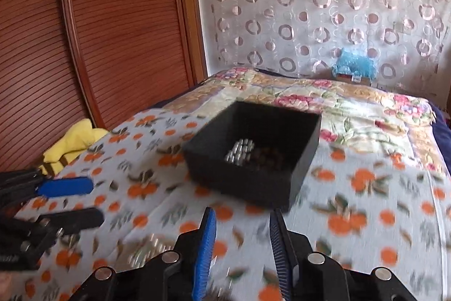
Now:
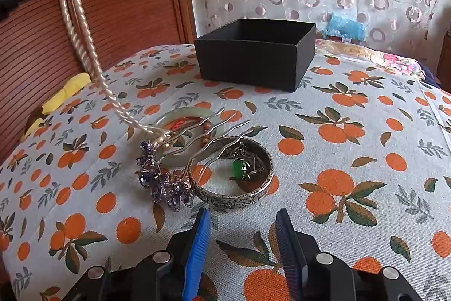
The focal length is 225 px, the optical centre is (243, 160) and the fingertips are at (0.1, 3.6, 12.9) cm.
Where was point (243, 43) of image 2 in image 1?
[231, 166]
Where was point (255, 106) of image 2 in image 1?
[243, 237]
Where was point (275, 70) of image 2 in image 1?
[267, 196]
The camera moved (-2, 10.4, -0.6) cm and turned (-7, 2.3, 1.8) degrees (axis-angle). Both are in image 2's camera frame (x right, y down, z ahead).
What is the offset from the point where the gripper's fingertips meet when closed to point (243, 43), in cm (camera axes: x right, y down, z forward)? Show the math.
In image 1: (231, 166)
Lens distortion: too large to triangulate
Depth by eye ≈ 22.0 cm
Right of the camera ≈ 0.0 cm
Down from the camera ≈ -12.6 cm
Offset = (right, down, depth) − fingertips = (0.0, -12.6, 22.0) − (0.1, 3.6, 12.9) = (-0.1, -16.2, 9.1) cm
Between the fingers? no
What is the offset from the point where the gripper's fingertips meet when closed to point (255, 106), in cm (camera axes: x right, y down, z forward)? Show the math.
In image 1: (243, 237)
Lens distortion: small
Without the rotation = (243, 237) rotated by (7, -2.3, -1.8) degrees = (236, 208)
Disparity in y = 208 − 106 = 102 px
Pixels from centre = 208 − 160 = 48 px
Depth = (focal length × move down − pixels from centre × move ahead) / disparity = (225 × 10.4 − 48 × (-0.6)) / 102 = (2340 − (-28.8)) / 102 = 2368.8 / 102 = 23.2 cm
Right of the camera ≈ 1.4 cm
Down from the camera ≈ -5.6 cm
Offset = (right, down, depth) − fingertips = (1.4, -5.6, 23.2) − (0.1, 3.6, 12.9) = (1.3, -9.2, 10.3) cm
Between the fingers? no
